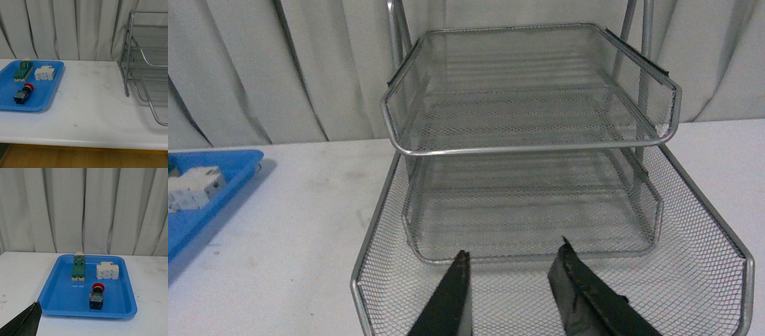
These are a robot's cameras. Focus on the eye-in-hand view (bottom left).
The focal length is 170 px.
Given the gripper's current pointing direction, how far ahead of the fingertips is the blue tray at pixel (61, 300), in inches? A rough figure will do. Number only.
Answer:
12
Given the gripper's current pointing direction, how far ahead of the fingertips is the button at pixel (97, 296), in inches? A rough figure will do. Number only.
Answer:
11
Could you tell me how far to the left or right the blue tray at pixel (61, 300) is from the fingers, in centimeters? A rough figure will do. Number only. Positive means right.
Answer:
-9
